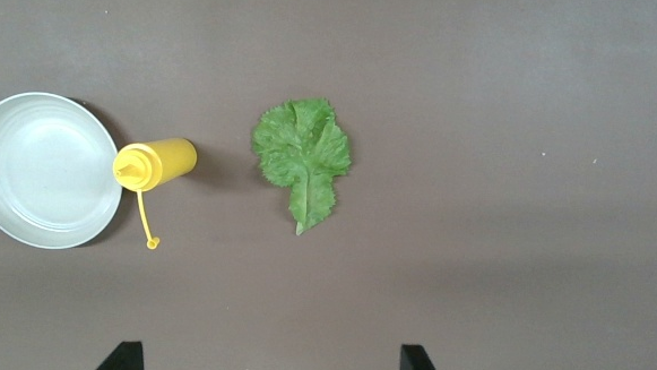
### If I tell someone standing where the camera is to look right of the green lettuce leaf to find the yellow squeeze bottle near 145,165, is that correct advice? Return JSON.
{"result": "no"}

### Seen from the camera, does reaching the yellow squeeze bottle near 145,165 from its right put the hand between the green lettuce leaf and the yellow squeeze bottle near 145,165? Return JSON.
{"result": "yes"}

